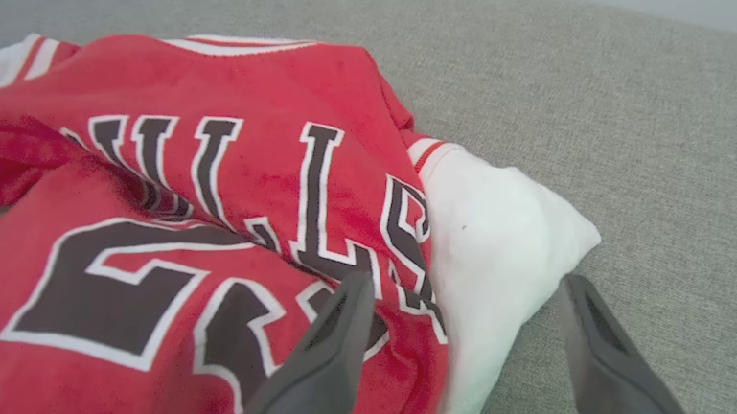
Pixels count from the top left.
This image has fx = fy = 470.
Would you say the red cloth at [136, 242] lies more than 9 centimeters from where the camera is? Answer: Yes
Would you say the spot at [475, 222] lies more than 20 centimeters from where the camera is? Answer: No
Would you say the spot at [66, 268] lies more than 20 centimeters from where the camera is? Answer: No
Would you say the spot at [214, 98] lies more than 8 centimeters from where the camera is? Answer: Yes
